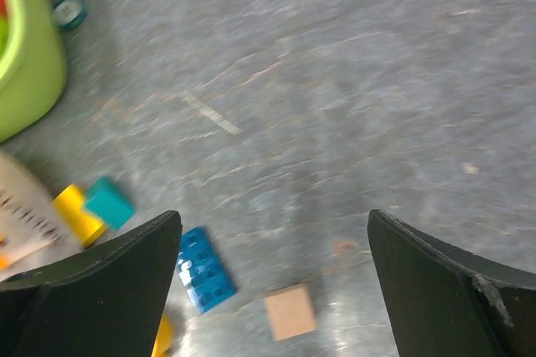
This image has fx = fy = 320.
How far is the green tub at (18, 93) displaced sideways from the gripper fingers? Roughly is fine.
Just about 21 cm to the left.
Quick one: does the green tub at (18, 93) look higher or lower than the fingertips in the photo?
The green tub at (18, 93) is higher in the photo.
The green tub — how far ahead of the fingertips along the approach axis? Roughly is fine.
Looks like 14 cm.
